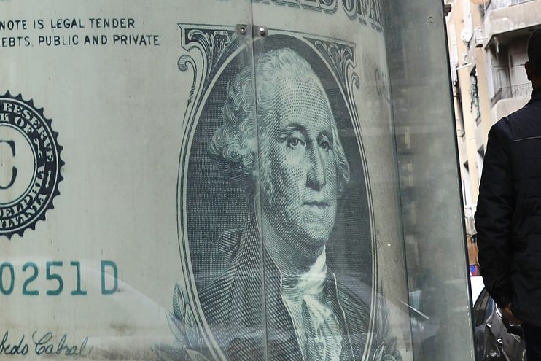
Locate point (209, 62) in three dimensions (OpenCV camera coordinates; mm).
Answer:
(-205, -398, 3421)

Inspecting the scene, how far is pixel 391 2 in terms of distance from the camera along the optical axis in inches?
162

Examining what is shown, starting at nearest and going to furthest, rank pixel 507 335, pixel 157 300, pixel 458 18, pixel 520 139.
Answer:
pixel 157 300
pixel 520 139
pixel 507 335
pixel 458 18

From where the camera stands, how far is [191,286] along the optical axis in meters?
3.30

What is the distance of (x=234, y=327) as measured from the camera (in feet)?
10.9

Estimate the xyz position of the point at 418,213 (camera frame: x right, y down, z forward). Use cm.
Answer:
(58, 13, 399)

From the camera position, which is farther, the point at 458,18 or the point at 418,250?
the point at 458,18

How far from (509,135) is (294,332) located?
119cm

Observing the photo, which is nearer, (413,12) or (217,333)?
(217,333)

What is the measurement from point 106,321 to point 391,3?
178 cm

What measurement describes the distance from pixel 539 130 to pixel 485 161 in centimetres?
24

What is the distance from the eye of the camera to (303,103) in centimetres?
359

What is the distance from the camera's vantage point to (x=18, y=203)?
329cm

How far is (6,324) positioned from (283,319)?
0.91 metres

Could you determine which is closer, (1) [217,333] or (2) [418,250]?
(1) [217,333]

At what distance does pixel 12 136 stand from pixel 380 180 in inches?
53.2

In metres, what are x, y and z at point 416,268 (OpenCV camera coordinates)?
(0.58, 0.35, 4.01)

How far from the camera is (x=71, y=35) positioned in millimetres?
3356

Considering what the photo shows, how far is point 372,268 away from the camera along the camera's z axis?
3646 millimetres

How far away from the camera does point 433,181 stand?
401 centimetres

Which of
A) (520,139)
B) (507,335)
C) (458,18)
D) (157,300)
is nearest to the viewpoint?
(157,300)

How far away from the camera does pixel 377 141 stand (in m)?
3.80

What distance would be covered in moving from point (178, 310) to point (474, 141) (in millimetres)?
41702
